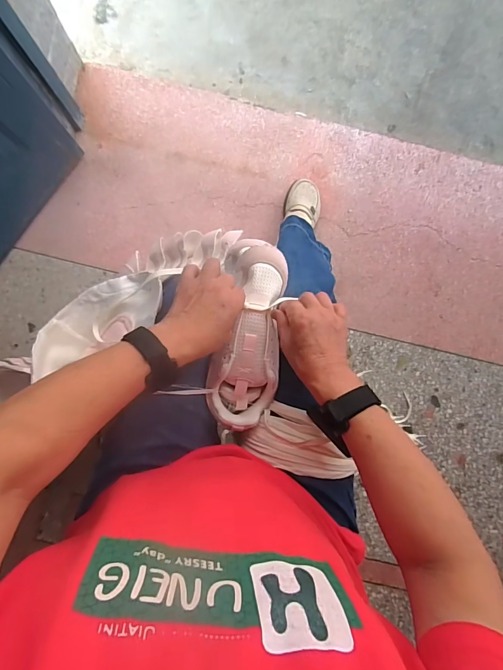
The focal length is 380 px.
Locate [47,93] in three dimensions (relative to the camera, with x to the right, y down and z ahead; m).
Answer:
(-0.434, -0.514, 0.802)

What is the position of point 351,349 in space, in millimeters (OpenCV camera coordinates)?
(250, 36, 945)

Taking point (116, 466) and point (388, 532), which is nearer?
point (388, 532)

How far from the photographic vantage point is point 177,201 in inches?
37.03

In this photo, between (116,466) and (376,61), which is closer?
(116,466)

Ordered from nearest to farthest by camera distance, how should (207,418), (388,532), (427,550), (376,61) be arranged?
1. (427,550)
2. (388,532)
3. (207,418)
4. (376,61)

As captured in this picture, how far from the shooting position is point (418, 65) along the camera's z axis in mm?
1084

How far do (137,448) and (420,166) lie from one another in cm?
99.4

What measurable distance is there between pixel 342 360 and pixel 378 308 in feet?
1.922

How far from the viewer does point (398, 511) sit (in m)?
0.342

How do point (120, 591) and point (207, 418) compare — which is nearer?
point (120, 591)

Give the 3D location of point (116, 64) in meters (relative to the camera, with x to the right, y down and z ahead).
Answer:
(-0.360, -0.725, 1.010)

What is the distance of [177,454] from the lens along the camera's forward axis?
0.463m

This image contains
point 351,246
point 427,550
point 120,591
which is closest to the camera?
point 120,591

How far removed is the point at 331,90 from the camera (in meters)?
1.029

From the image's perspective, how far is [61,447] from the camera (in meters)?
0.309

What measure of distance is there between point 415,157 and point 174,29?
29.75 inches

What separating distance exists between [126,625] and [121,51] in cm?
126.9

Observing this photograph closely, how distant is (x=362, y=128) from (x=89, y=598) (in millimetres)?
1150

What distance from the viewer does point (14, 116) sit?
685 millimetres

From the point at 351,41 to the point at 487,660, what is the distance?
4.378ft

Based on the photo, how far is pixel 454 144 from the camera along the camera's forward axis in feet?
3.486

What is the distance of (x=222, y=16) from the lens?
107.3 centimetres
